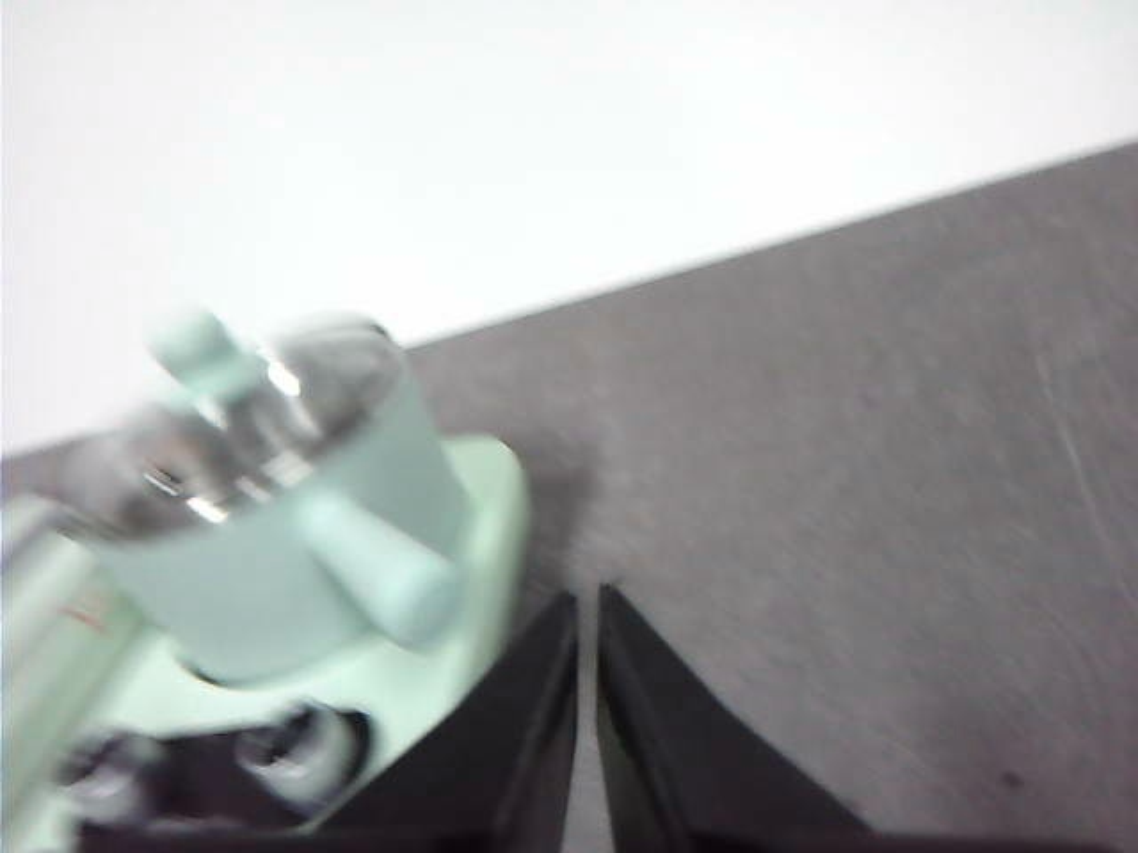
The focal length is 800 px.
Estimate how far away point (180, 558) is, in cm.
30.9
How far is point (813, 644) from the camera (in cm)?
33.8
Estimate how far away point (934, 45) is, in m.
0.63
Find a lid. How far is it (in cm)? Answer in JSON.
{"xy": [251, 416], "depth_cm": 35.7}
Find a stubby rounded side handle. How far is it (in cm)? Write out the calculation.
Position in the image: (397, 578)
Endpoints: (352, 600), (399, 530)
Size in pixels = √((399 − 352)² + (600 − 530)²) = 84 px
Real size ≈ 2.8 cm
Distance = focal length × real size ÷ size in pixels = 800 × 2.8 ÷ 84 = 26.7 cm
